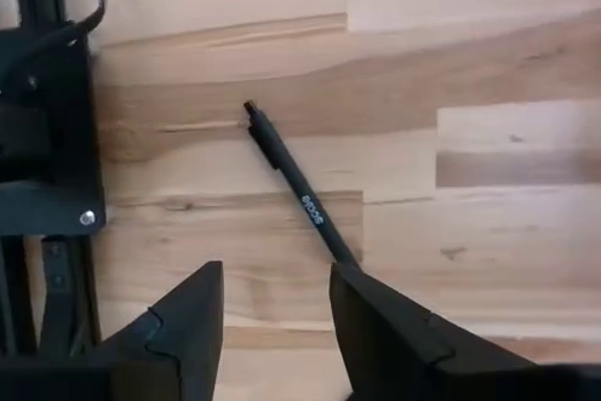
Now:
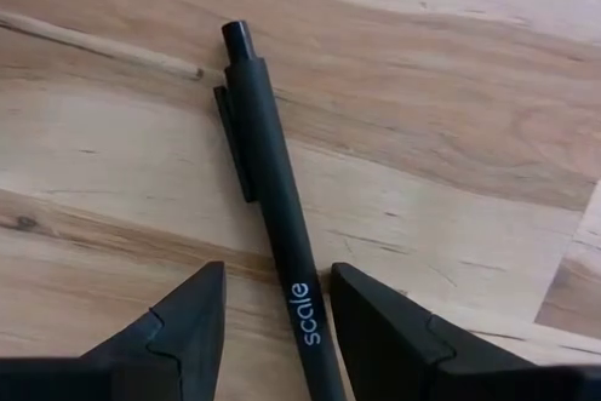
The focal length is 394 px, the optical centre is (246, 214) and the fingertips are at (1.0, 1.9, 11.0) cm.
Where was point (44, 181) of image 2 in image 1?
[192, 186]
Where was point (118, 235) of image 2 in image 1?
[228, 200]
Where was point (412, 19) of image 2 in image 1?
[324, 72]
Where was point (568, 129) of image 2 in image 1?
[413, 91]
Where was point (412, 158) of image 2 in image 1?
[342, 128]
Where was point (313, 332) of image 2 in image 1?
[318, 216]
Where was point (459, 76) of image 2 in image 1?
[353, 87]
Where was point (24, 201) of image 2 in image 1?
[186, 197]
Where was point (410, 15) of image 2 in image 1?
[322, 70]
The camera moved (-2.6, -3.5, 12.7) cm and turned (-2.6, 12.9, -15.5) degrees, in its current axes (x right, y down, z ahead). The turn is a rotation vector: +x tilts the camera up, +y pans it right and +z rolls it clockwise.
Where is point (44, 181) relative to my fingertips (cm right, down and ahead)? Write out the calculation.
Match in image 1: (192, 186)
Lens distortion: small
With the camera's turn undone = (192, 186) rotated by (2.6, -12.9, 15.5) degrees = (111, 139)
Disparity in x = 111 - 44 = 67 px
Pixels from centre = 111 - 246 = -135 px
Depth = (focal length · move right - pixels from centre · move ahead) / disparity = (394 · (-2.6) - (-135) · 12.7) / 67 = (-1024.4 - (-1714.5)) / 67 = 690.1 / 67 = 10.3 cm
Right of the camera = (x - centre x) · depth / focal length = (44 - 246) · 10.3 / 394 = -5.3 cm
Down from the camera = (y - centre y) · depth / focal length = (181 - 214) · 10.3 / 394 = -0.9 cm
From the fingertips = (right, down, depth) - fingertips = (-5.3, -0.9, 10.3) - (1.0, 1.9, 11.0) = (-6.3, -2.8, -0.7) cm
Would the fingertips close on that exact spot? no
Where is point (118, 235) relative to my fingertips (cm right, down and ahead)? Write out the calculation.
Match in image 1: (228, 200)
Lens distortion: small
With the camera's turn undone = (228, 200) rotated by (2.6, -12.9, 15.5) degrees = (145, 165)
Disparity in y = 165 - 235 = -70 px
Pixels from centre = 165 - 214 = -49 px
Depth = (focal length · move down - pixels from centre · move ahead) / disparity = (394 · (-3.5) - (-49) · 12.7) / (-70) = (-1379 - (-622.3)) / (-70) = -756.7 / (-70) = 10.8 cm
Right of the camera = (x - centre x) · depth / focal length = (118 - 246) · 10.8 / 394 = -3.5 cm
Down from the camera = (y - centre y) · depth / focal length = (235 - 214) · 10.8 / 394 = 0.6 cm
From the fingertips = (right, down, depth) - fingertips = (-3.5, 0.6, 10.8) - (1.0, 1.9, 11.0) = (-4.5, -1.3, -0.2) cm
Would the fingertips close on that exact spot? maybe
